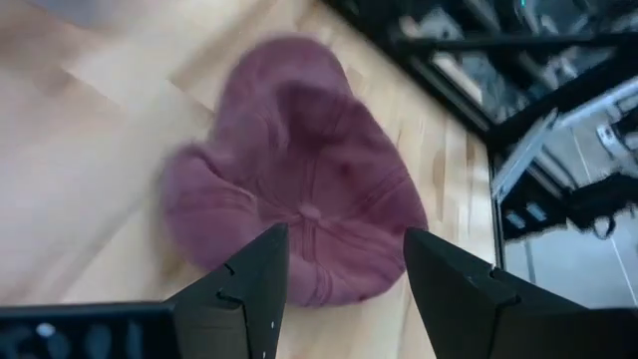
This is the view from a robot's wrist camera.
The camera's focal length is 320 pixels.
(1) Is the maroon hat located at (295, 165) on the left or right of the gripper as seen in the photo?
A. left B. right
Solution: A
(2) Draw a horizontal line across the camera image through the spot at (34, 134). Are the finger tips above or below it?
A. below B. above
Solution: A
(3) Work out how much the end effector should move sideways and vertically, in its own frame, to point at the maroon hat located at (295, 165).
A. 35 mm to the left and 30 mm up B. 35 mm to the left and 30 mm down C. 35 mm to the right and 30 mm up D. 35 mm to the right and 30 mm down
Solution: B
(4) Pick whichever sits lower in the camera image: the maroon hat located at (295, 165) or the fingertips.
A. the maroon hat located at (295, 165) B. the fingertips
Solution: B
